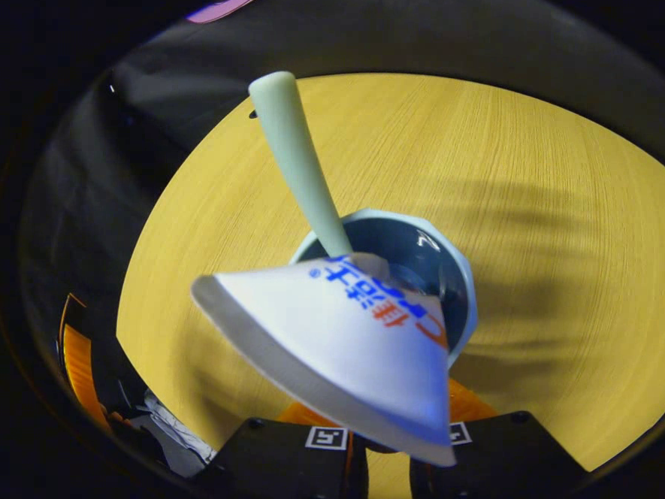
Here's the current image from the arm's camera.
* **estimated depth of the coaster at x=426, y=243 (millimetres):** not in this picture
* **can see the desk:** yes
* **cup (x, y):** x=461, y=283
